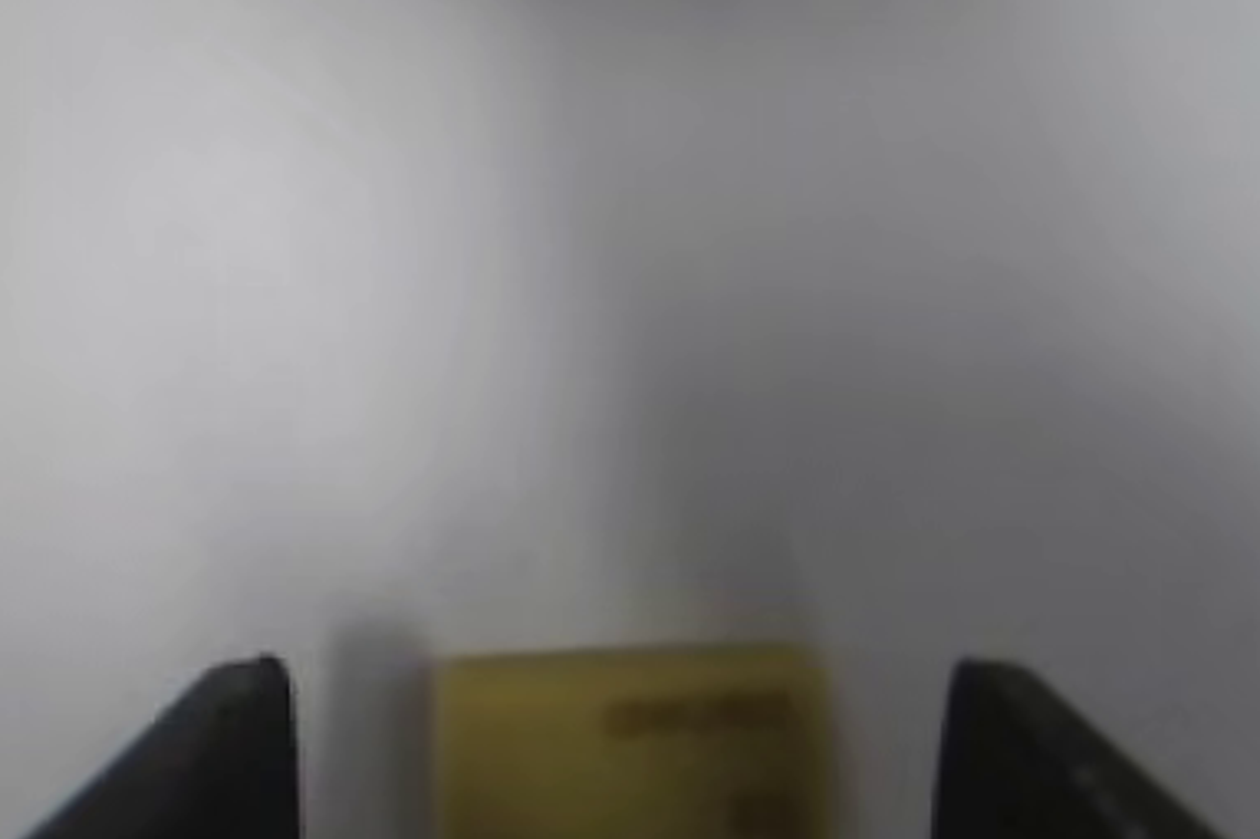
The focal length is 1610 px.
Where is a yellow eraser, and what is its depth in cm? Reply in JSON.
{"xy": [623, 791], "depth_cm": 13.8}
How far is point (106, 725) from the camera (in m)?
0.14
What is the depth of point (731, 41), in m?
0.14
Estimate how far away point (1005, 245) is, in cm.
14.6
